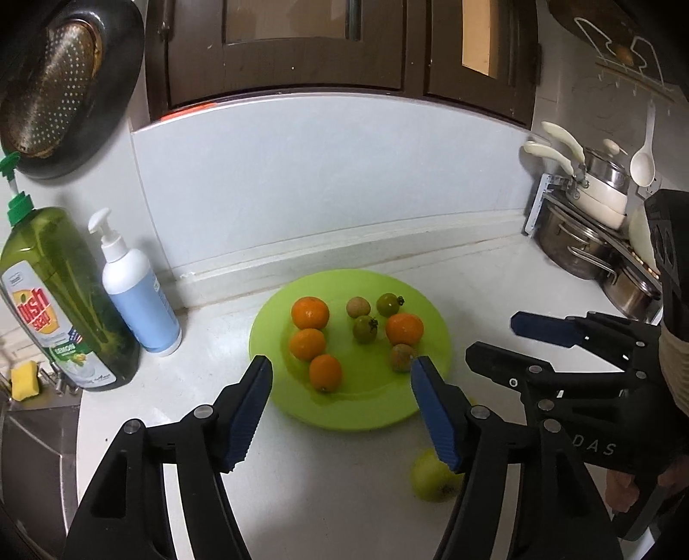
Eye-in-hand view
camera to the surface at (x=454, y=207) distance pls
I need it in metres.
About 0.426 m
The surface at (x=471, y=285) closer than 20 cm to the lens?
Nope
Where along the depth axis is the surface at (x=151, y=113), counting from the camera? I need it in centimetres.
About 21.3 cm
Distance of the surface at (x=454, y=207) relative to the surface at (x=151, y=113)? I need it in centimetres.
About 49.9 cm
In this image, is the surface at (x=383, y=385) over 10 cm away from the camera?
Yep
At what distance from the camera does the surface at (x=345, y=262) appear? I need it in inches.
About 15.4 in
